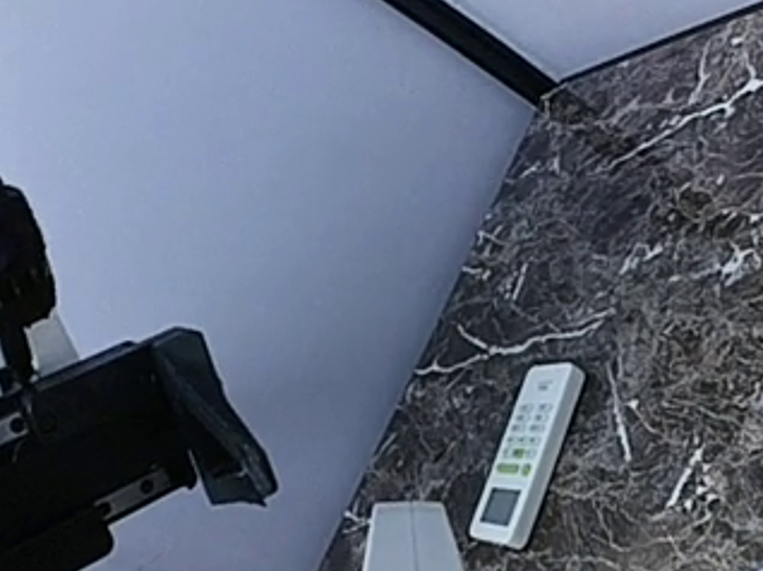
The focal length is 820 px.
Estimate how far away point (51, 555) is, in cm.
26.1
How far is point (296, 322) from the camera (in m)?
0.833
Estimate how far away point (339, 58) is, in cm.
87.8
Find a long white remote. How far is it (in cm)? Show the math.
Pixel: (519, 478)
Opposite edges: (496, 543), (558, 363)
Span in pixels = √((558 − 496)² + (543 − 363)²) = 190 px
Actual span ≈ 13.7 cm
Depth = focal length × actual span / span in pixels = 820 × 13.7 / 190 = 59.1 cm
